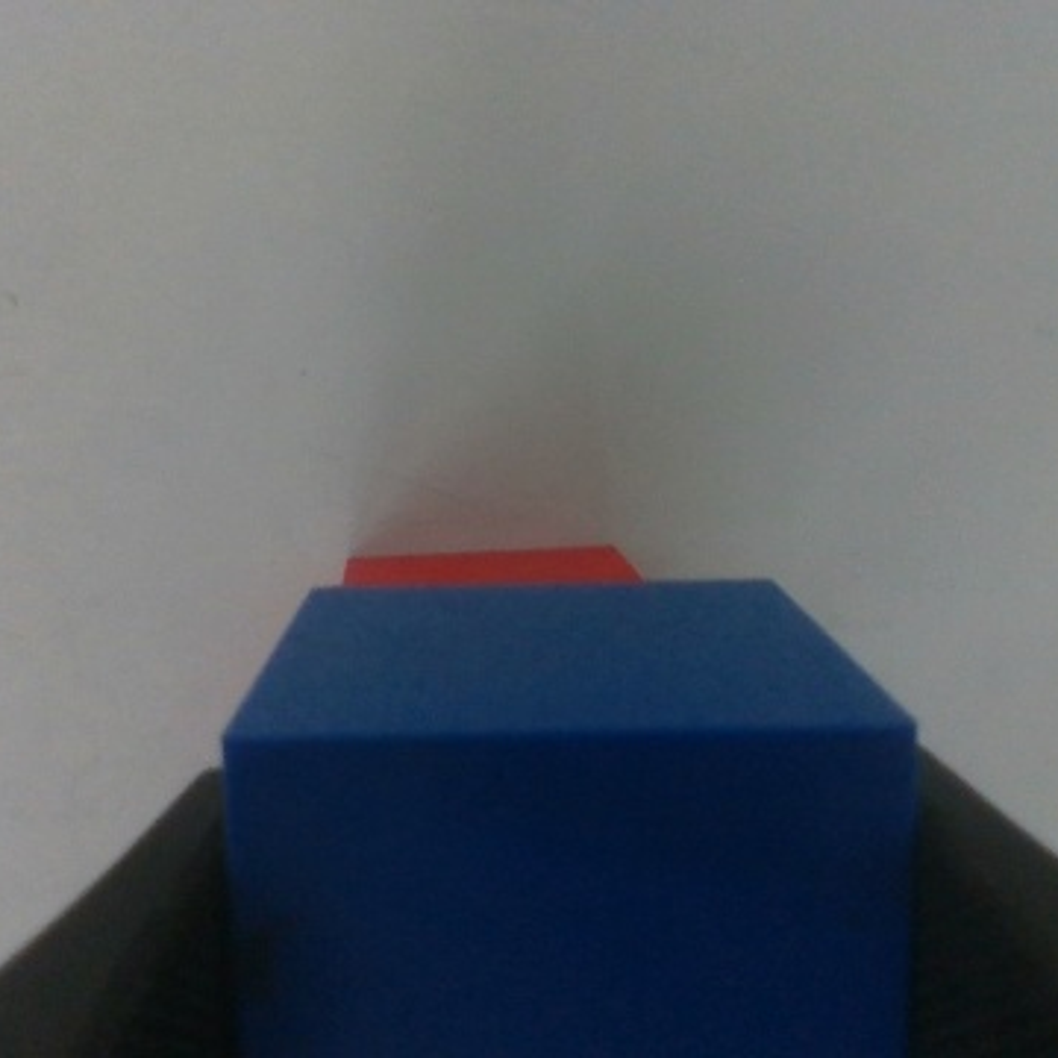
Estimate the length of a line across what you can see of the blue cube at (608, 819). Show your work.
True size: about 5.2 cm
Endpoints: (230, 819), (912, 819)
Apparent size = 912 - 230 = 682 px
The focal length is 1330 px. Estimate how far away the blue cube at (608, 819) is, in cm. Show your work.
Distance from the camera = focal length * true size / apparent size = 1330 * 5.2 / 682 = 10.1 cm
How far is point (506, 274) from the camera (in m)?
0.233
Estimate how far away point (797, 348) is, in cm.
23.9
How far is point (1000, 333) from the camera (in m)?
0.241
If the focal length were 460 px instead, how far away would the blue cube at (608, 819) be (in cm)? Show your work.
Distance from the camera = focal length * true size / apparent size = 460 * 5.2 / 682 = 3.5 cm
